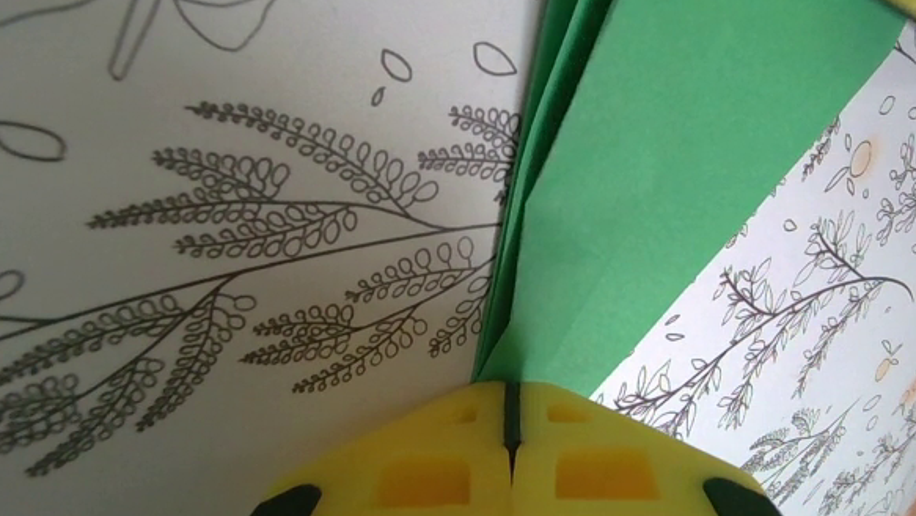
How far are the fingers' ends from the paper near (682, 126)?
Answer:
It's 0.053 m.
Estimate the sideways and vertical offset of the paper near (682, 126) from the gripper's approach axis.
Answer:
You'd move 0.028 m to the right and 0.038 m up.
